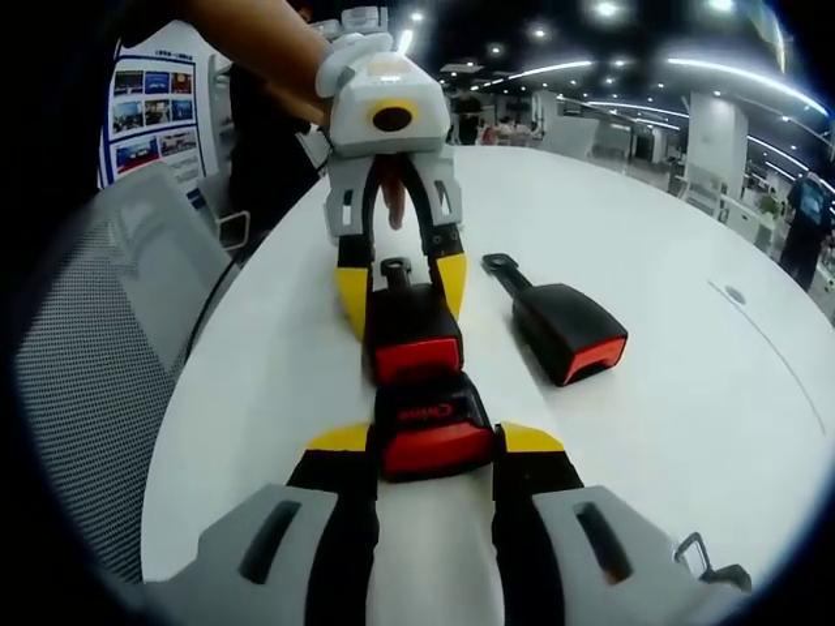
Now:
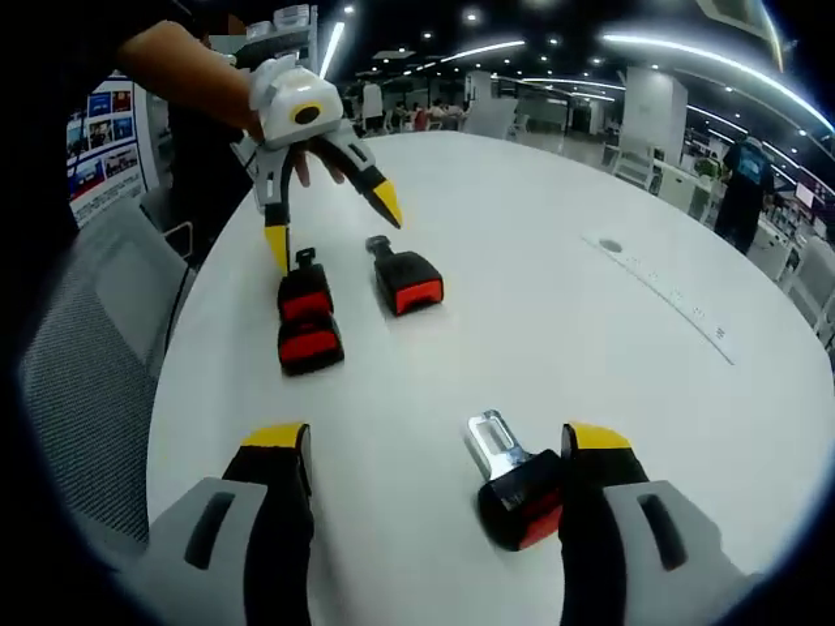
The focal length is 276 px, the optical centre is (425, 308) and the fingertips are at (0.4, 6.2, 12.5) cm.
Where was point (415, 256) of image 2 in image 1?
[581, 296]
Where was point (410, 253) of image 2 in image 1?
[568, 289]
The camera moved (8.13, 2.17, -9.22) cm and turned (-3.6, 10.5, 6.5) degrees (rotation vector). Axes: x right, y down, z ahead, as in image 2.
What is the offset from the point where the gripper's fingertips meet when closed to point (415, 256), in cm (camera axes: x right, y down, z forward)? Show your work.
In image 1: (581, 296)
Lens distortion: too large to triangulate
Depth by eye ≈ 27.3 cm
Right of the camera = (x - centre x) × depth / focal length = (415 - 425) × 27.3 / 276 = -1.0 cm
Down from the camera = (y - centre y) × depth / focal length = (256 - 308) × 27.3 / 276 = -5.1 cm
Offset = (right, down, depth) - fingertips = (-1.0, -5.1, 27.3) - (0.4, 6.2, 12.5) = (-1.4, -11.3, 14.8) cm
Would the fingertips close on that exact spot? no
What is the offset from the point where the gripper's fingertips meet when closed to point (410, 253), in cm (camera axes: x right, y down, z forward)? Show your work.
In image 1: (568, 289)
Lens distortion: too large to triangulate
Depth by eye ≈ 28.1 cm
Right of the camera = (x - centre x) × depth / focal length = (410 - 425) × 28.1 / 276 = -1.5 cm
Down from the camera = (y - centre y) × depth / focal length = (253 - 308) × 28.1 / 276 = -5.6 cm
Offset = (right, down, depth) - fingertips = (-1.5, -5.6, 28.1) - (0.4, 6.2, 12.5) = (-1.9, -11.8, 15.6) cm
Would the fingertips close on that exact spot? no
